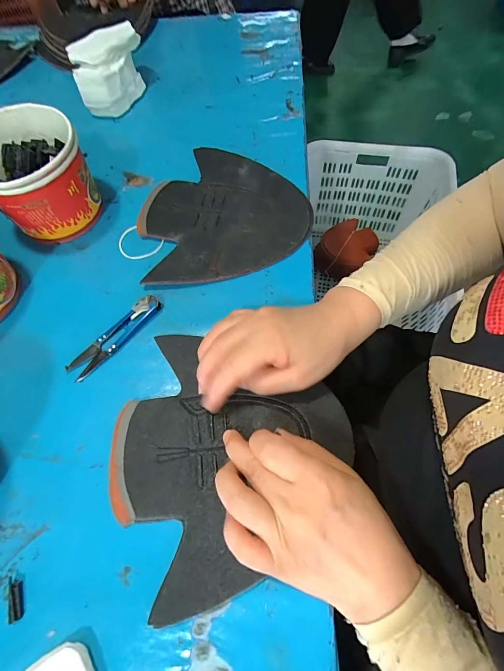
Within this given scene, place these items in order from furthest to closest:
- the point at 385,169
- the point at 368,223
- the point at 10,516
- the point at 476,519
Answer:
1. the point at 368,223
2. the point at 385,169
3. the point at 10,516
4. the point at 476,519

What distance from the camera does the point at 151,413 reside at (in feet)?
0.913

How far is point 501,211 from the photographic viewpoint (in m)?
0.263

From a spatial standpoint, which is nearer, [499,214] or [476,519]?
[476,519]

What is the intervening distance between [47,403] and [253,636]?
244 millimetres

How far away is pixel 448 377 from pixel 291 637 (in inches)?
7.75

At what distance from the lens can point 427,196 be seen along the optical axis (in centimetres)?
114.6

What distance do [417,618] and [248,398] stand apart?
17.0 centimetres

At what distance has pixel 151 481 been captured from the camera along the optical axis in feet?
0.833

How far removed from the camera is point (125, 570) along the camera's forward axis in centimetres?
23.5

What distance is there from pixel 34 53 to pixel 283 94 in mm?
461

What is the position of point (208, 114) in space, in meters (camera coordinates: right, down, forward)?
(-0.062, -0.315, 0.464)

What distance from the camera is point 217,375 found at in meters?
0.247

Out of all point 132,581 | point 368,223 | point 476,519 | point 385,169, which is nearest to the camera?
point 476,519

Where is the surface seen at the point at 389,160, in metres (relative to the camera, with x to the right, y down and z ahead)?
(0.446, -0.570, 1.057)

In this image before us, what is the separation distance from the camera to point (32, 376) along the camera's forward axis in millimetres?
300

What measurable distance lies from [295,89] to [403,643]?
61.0cm

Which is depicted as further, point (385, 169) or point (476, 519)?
point (385, 169)

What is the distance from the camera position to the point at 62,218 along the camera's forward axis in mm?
348

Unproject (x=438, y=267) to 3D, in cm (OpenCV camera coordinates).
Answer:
(15.9, -5.8, 27.7)

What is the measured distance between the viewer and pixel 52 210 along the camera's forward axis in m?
0.334

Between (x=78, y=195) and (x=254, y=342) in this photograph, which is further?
(x=78, y=195)

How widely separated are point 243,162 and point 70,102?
33.9 centimetres
